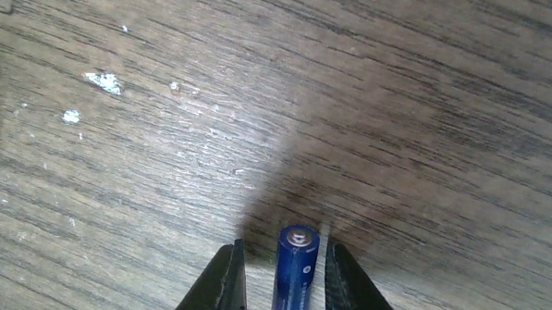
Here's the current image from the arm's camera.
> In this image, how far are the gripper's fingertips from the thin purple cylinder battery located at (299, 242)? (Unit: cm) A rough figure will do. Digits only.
1
